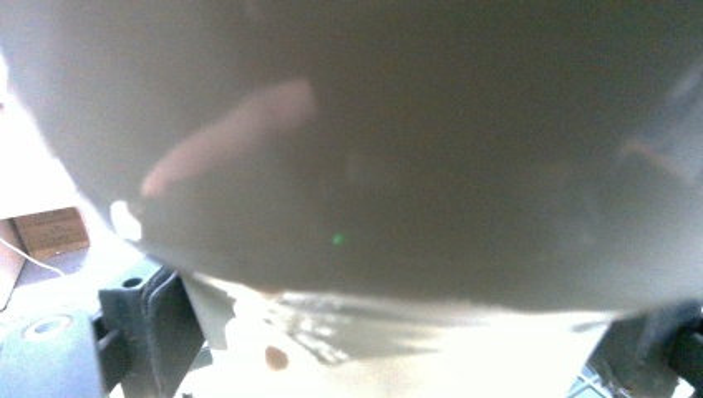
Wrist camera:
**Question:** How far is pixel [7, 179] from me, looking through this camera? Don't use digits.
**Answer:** Forty-four inches

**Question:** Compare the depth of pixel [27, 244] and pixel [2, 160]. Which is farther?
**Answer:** Pixel [27, 244]

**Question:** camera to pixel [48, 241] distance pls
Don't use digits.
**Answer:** Fifty-eight inches

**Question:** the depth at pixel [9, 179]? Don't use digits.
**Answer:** Forty-four inches

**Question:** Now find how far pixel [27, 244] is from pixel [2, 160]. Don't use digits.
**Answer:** Twenty inches

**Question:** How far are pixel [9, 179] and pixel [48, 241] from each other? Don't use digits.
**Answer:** Nineteen inches

